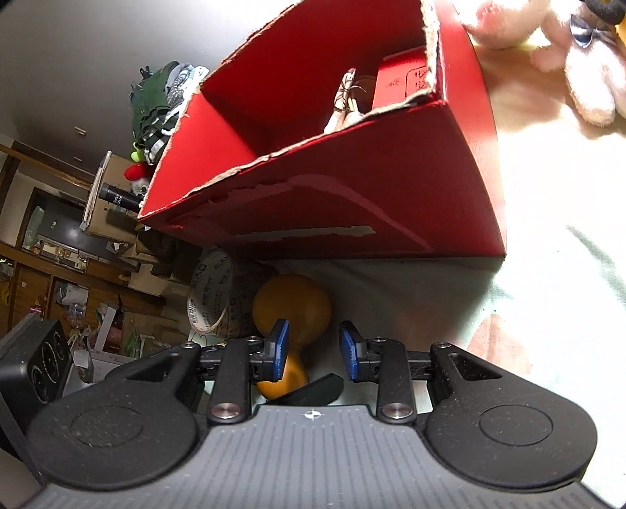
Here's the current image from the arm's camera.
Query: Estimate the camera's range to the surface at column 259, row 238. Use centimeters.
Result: 21.9 cm
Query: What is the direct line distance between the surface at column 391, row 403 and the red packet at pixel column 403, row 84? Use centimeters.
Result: 21.4 cm
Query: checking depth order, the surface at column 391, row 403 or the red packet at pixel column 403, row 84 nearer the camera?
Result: the surface at column 391, row 403
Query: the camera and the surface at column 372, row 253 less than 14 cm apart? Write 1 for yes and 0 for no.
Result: 0
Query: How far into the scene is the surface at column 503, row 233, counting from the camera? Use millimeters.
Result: 137 mm
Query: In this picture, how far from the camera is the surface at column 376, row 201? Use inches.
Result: 4.9 in
